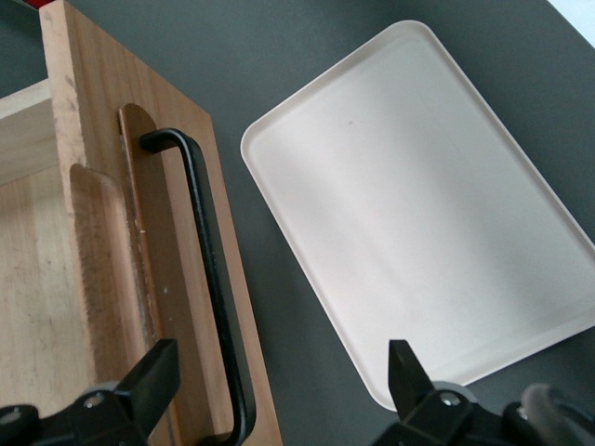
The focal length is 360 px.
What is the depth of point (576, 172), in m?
0.359
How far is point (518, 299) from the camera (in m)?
0.363
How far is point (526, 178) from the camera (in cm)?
37.1
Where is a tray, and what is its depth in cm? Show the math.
Location: (429, 234)
Edges: (340, 61), (506, 365)
Size in the image = √((506 - 340)² + (365 - 61)²) = 346 px
True size ≈ 38.5 cm
Distance from the camera = focal length × true size / size in the image = 360 × 38.5 / 346 = 40.1 cm
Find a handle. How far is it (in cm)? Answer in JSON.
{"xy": [162, 139], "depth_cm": 19.1}
